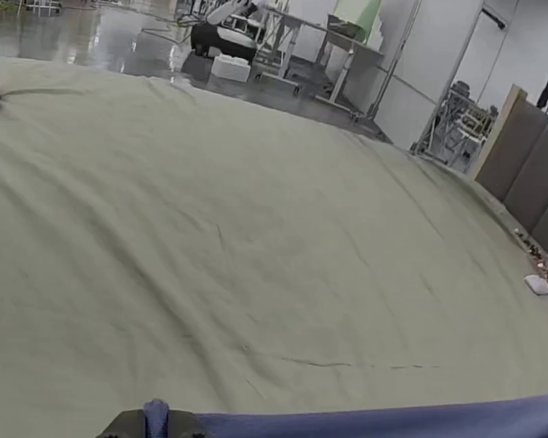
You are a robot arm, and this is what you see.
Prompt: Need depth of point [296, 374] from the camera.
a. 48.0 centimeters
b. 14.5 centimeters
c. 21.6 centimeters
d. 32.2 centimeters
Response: d

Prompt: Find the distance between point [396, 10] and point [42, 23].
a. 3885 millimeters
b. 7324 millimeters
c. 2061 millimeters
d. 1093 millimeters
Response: a

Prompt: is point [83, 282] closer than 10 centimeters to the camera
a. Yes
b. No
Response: b

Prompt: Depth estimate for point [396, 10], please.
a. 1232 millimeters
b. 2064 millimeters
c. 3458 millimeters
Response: c

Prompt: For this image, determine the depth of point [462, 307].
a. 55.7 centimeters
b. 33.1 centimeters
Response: a

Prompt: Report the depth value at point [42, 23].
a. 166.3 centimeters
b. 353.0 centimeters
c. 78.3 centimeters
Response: b

